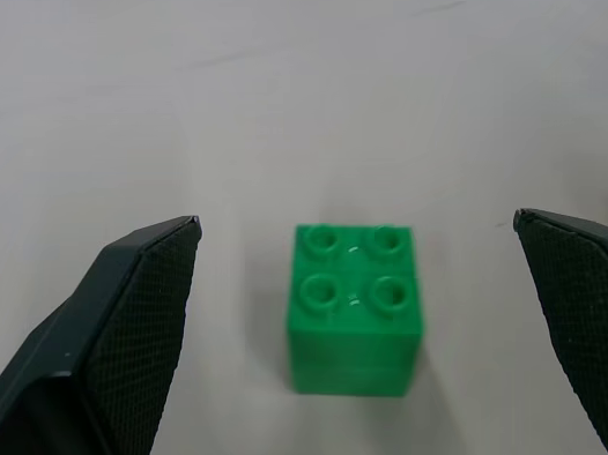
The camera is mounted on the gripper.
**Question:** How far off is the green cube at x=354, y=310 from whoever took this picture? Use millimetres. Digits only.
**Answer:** 111

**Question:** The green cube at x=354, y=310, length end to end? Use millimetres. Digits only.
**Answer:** 49

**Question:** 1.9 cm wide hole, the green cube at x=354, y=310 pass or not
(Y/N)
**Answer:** N

